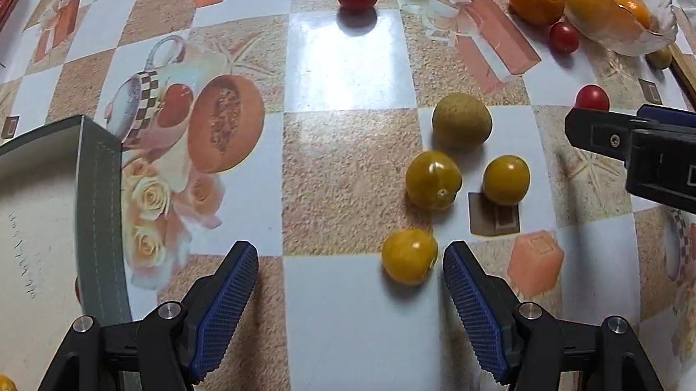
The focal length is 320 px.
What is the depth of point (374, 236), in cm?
13.3
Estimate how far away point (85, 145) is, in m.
0.11
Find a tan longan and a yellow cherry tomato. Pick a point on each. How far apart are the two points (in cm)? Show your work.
Tan longan: pixel (461, 121), depth ≈ 12.7 cm
Yellow cherry tomato: pixel (408, 256), depth ≈ 11.2 cm
Gap across the image ≈ 5.7 cm
Depth gap = 12.7 - 11.2 = 1.5 cm
Distance = sqrt(gap across the image^2 + depth gap^2) = sqrt(5.7^2 + 1.5^2) = 5.9 cm
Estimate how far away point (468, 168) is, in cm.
14.2
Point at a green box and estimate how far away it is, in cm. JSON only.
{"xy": [96, 202], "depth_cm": 11.5}
